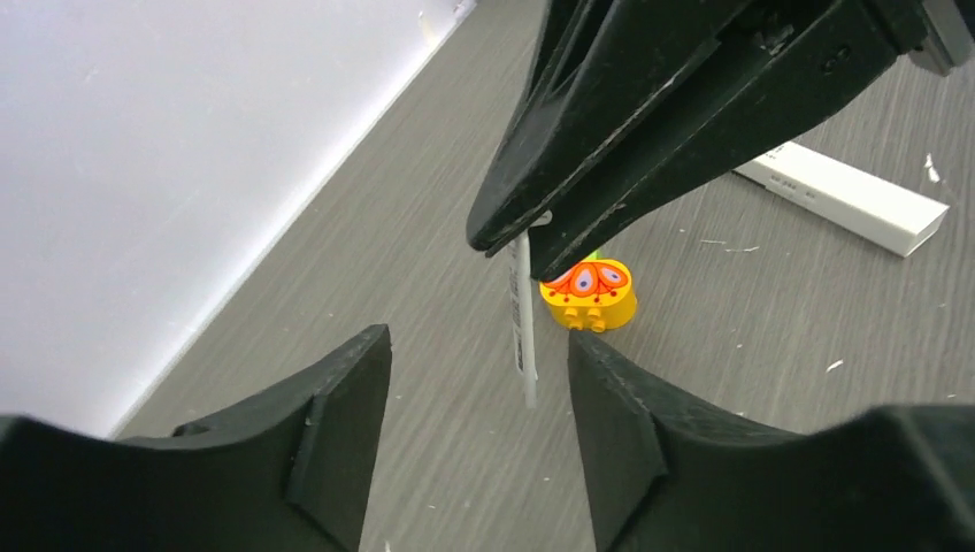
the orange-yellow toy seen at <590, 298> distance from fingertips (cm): 20.0
